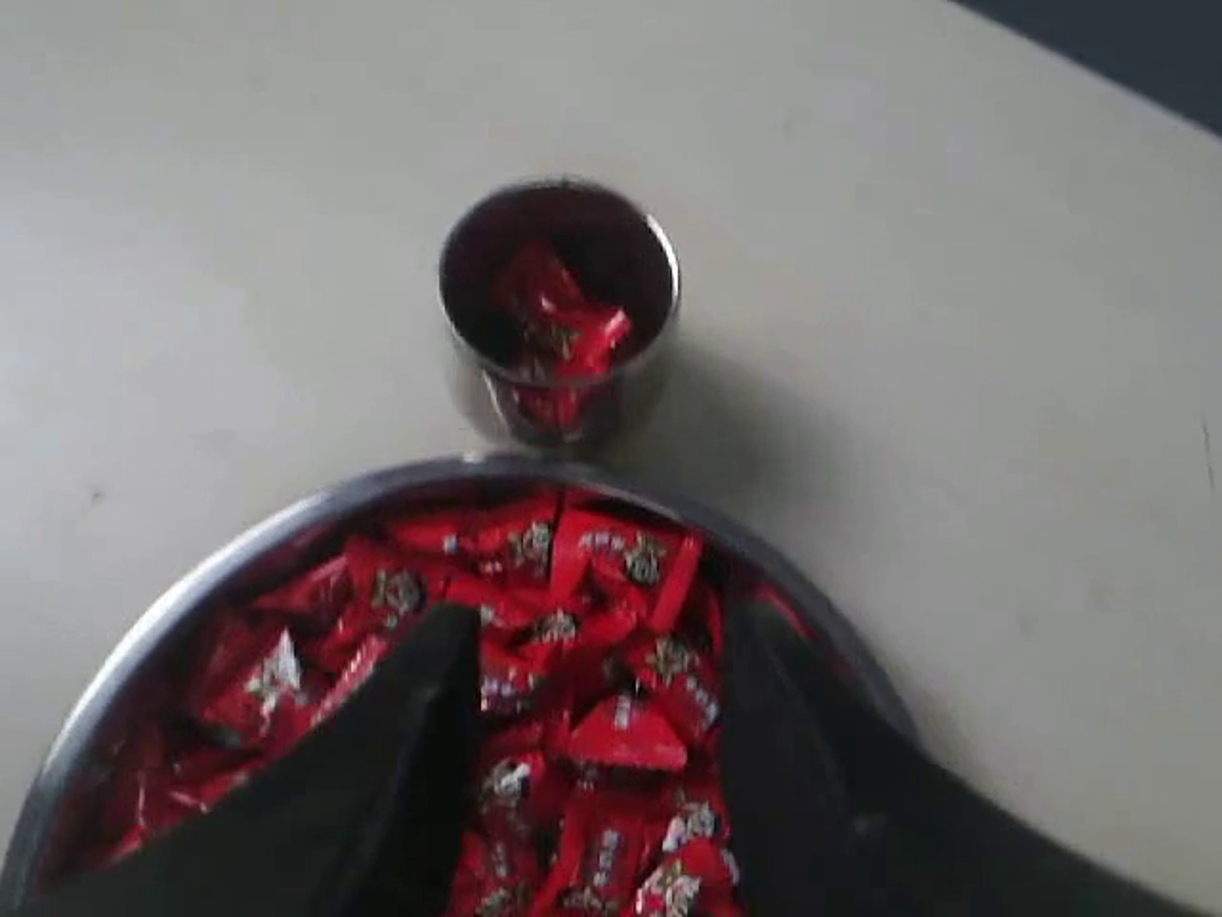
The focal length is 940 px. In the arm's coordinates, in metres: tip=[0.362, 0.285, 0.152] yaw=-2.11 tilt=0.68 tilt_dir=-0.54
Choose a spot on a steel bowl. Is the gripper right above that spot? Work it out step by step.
Steel bowl: pixel (287, 543)
Going straight down, the gripper lands at: (592, 704)
Offset right in the image ≈ -0.085 m
Offset up in the image ≈ 0.041 m
Image right, in the arm's axes = (cos(yaw), sin(yaw)) = (cos(-2.11), sin(-2.11)) = (-0.513, -0.858)
Image up, in the arm's axes = (-sin(yaw), cos(yaw)) = (0.858, -0.513)
Move = offset right * image right + offset up * image up = -0.085 * (-0.513, -0.858) + 0.041 * (0.858, -0.513) = (0.079, 0.052) m
Target = tip + move = (0.362, 0.285) + (0.079, 0.052) = (0.441, 0.337) m
Length of the move = sqrt(0.079^2 + 0.052^2) = 0.095 m
Lined up (within 0.02 m)? 0.095 >= 0.02, so no
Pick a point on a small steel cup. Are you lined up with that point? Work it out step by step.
Small steel cup: pixel (613, 247)
Going straight down, the gripper lands at: (592, 704)
Offset right in the image ≈ 0.004 m
Offset up in the image ≈ 0.129 m
Image right, in the arm's axes = (cos(yaw), sin(yaw)) = (cos(-2.11), sin(-2.11)) = (-0.513, -0.858)
Image up, in the arm's axes = (-sin(yaw), cos(yaw)) = (0.858, -0.513)
Move = offset right * image right + offset up * image up = 0.004 * (-0.513, -0.858) + 0.129 * (0.858, -0.513) = (0.109, -0.070) m
Target = tip + move = (0.362, 0.285) + (0.109, -0.070) = (0.471, 0.215) m
Length of the move = sqrt(0.109^2 + (-0.070)^2) = 0.130 m
Lined up (within 0.02 m)? 0.130 >= 0.02, so no
